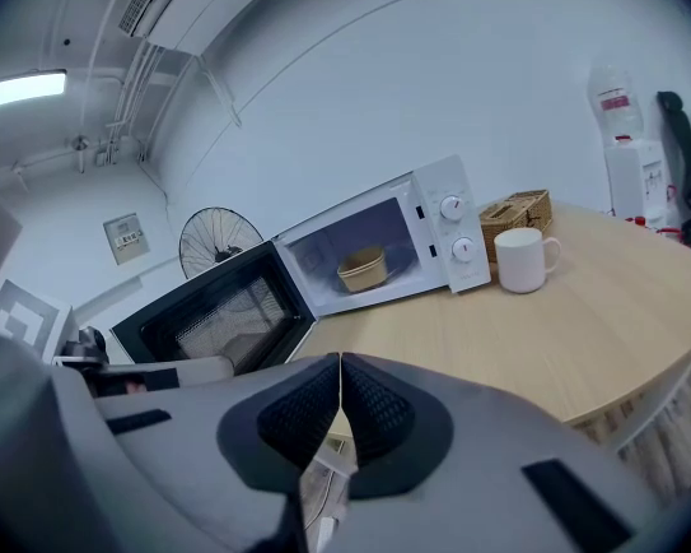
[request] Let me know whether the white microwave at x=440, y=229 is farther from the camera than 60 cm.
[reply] nope
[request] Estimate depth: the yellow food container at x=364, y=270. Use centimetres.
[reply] 43
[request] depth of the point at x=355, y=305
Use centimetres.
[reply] 48
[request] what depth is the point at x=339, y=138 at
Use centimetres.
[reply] 100
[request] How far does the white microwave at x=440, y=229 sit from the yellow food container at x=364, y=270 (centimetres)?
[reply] 19
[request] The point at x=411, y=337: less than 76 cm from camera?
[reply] yep
